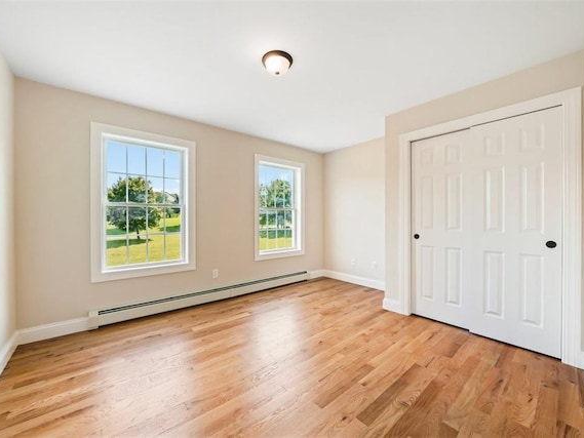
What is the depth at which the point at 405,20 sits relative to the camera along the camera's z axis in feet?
5.79

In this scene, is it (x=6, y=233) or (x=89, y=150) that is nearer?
(x=6, y=233)

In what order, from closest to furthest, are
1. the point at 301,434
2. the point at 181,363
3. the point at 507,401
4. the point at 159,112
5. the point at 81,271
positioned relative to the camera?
the point at 301,434 → the point at 507,401 → the point at 181,363 → the point at 81,271 → the point at 159,112

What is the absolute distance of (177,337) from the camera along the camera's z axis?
251 centimetres

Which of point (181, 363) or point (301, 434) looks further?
point (181, 363)

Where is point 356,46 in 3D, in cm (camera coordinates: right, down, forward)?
(49, -133, 202)

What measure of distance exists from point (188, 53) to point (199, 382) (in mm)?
2504

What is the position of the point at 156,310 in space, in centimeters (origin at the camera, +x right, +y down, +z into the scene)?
(-163, 110, 309)

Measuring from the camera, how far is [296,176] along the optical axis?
489cm

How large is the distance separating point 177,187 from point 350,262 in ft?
10.3

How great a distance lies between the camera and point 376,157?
4.32m

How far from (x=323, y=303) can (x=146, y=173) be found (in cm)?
285

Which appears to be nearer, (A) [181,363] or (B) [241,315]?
(A) [181,363]

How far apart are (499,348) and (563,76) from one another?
2359mm

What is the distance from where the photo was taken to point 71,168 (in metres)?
2.61

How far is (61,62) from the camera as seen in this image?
7.00 feet

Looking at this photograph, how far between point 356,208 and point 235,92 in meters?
2.83

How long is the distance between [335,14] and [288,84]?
92 cm

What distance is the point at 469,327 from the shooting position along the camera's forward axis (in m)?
2.70

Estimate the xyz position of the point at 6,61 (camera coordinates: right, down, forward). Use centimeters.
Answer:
(-238, -131, 210)

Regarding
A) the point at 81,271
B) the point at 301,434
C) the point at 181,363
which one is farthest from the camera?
the point at 81,271

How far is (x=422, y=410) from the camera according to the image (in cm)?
160

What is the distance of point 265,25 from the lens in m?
1.79
